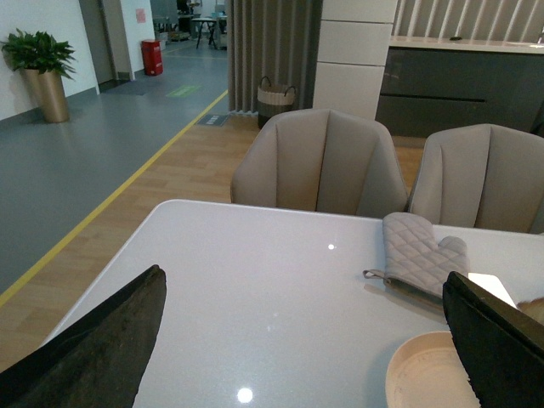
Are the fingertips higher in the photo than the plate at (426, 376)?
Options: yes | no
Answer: yes
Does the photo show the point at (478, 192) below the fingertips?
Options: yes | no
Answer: no
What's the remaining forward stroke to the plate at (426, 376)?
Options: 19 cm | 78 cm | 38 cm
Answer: 19 cm
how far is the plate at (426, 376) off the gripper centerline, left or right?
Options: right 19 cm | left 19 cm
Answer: right 19 cm
